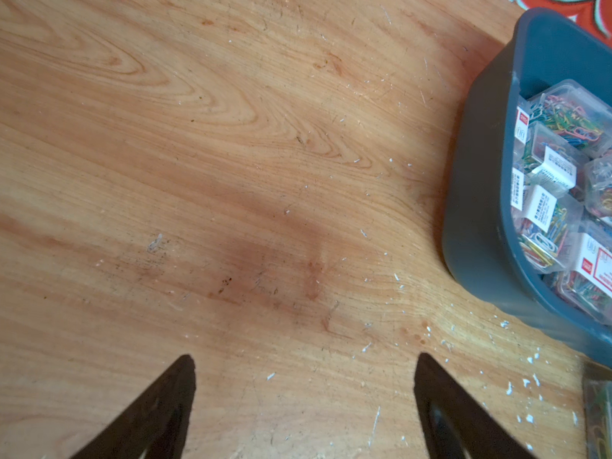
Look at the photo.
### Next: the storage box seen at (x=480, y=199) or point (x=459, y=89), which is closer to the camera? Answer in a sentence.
The nearer one is the storage box seen at (x=480, y=199).

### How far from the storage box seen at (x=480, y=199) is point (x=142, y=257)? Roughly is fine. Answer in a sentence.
That's roughly 21 cm.

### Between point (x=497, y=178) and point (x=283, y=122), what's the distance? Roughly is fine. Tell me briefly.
roughly 15 cm

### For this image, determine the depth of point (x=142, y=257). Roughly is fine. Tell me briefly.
Maybe 15 cm.

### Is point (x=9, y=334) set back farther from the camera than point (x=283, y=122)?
no

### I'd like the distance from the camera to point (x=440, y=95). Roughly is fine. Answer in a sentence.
It's 26 cm away.

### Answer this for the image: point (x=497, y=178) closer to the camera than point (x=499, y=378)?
yes

